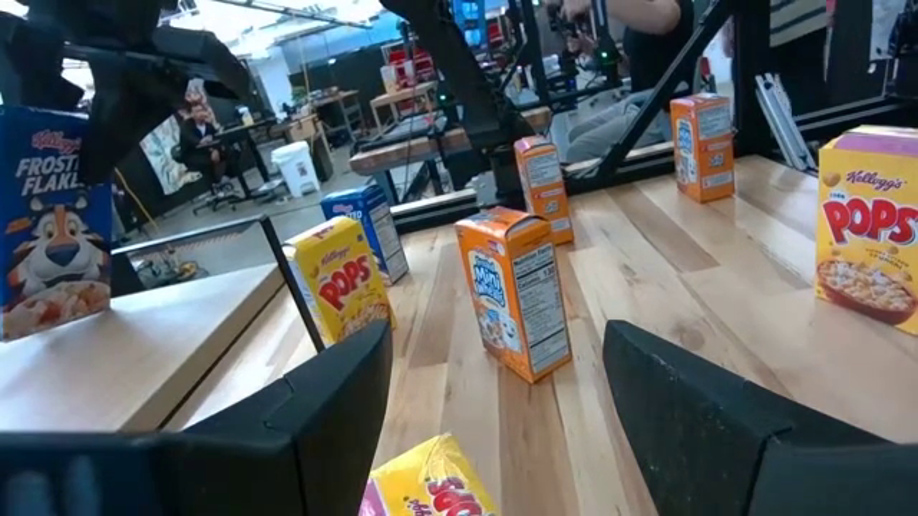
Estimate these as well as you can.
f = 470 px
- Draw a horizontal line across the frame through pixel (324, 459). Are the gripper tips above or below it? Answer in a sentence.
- In the frame, the gripper tips are above pixel (324, 459).
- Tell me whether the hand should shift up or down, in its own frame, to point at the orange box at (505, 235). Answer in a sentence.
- For pointing at the orange box at (505, 235), the required vertical shift in gripper coordinates is down.
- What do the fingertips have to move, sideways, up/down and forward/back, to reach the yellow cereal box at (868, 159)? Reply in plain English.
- Estimate: 25.0 centimetres to the right, 1.6 centimetres up and 20.4 centimetres forward.
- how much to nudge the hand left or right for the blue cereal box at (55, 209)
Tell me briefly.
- Should be 23.7 centimetres to the left.
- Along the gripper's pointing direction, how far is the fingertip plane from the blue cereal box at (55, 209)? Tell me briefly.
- Roughly 15.3 centimetres.
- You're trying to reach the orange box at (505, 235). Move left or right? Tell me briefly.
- Right!
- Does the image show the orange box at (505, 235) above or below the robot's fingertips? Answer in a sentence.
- The orange box at (505, 235) appears above the robot's fingertips in the image.
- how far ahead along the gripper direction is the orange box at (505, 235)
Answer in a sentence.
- It's 20.6 centimetres.
